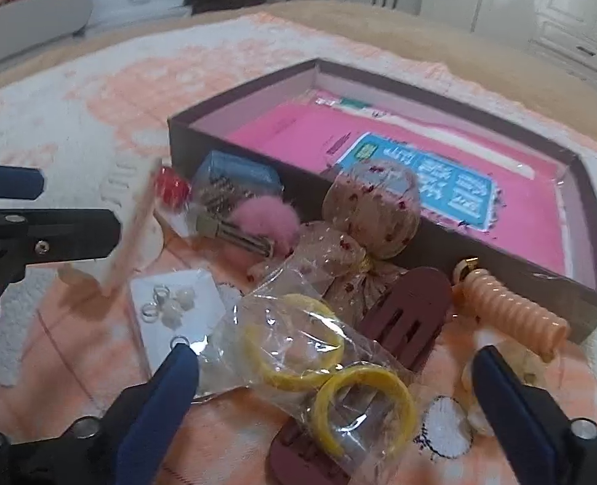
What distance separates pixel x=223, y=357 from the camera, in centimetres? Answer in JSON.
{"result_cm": 14}
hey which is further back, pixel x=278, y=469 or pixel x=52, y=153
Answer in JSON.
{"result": "pixel x=52, y=153"}
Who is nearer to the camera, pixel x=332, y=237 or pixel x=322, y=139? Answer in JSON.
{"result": "pixel x=332, y=237"}
